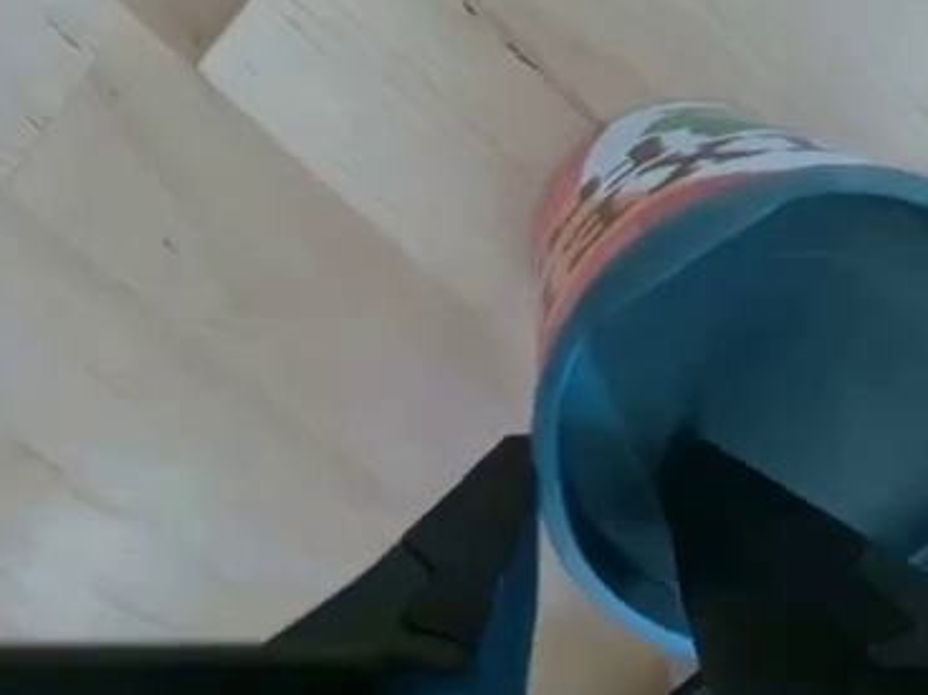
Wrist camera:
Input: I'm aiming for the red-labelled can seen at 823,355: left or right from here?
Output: Pretty sure it's right.
